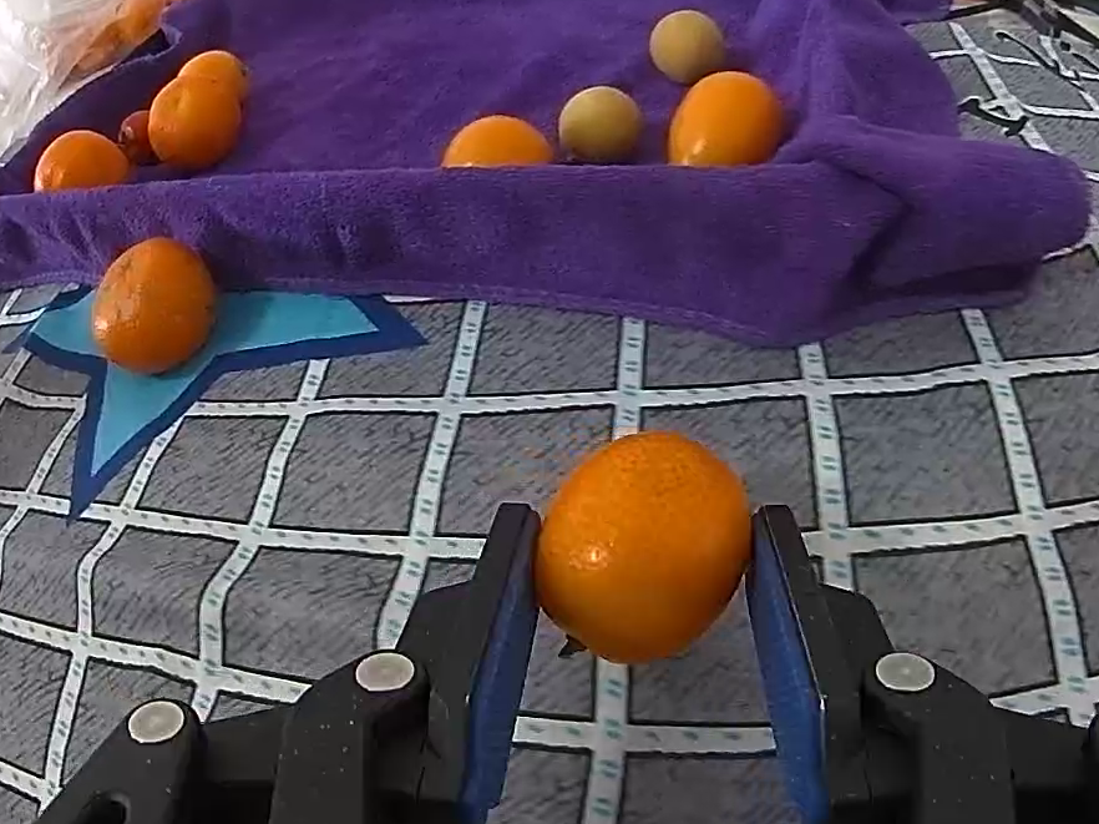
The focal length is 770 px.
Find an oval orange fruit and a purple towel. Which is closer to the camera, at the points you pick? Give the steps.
Oval orange fruit: at (646, 537), depth: about 10.3 cm
Purple towel: at (369, 54), depth: about 31.5 cm
Compare the depths: 10.3 < 31.5
Answer: oval orange fruit
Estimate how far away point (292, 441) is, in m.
0.174
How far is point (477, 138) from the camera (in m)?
0.204
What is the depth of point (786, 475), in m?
0.154
